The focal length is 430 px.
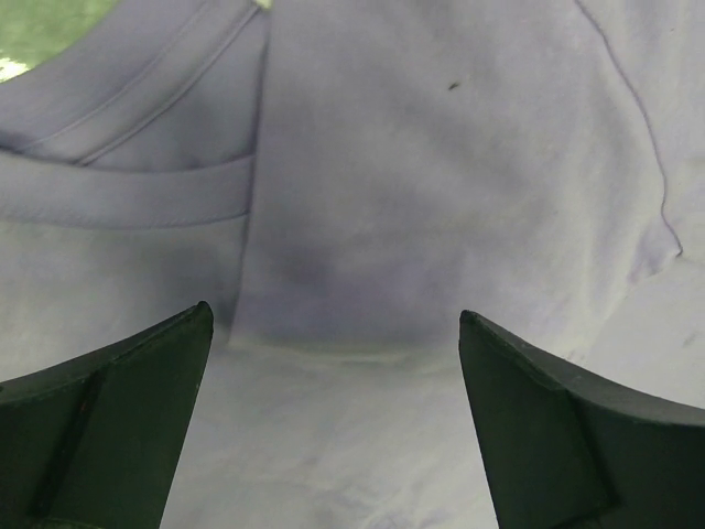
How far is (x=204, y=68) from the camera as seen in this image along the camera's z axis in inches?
4.97

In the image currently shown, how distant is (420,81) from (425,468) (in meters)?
0.21

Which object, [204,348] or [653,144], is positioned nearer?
[204,348]

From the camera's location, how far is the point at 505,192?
0.575 ft

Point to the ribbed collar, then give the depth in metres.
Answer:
(133,193), 0.137 metres

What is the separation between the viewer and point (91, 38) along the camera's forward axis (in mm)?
116

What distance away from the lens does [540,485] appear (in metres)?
0.09

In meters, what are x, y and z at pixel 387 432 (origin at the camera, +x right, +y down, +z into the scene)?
(0.019, 0.087, 0.227)

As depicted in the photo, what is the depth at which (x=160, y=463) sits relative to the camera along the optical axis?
11.1 centimetres

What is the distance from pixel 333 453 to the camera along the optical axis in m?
0.22

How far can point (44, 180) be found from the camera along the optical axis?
128 millimetres

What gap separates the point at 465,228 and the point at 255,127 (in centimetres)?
9.3

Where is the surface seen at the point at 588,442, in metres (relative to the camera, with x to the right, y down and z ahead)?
(0.038, 0.028, 0.068)

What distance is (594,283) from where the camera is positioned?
8.42 inches

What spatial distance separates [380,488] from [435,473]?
0.114 feet

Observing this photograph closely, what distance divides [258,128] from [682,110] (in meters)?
0.18

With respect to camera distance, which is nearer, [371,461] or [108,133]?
[108,133]

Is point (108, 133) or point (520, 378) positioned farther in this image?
point (108, 133)
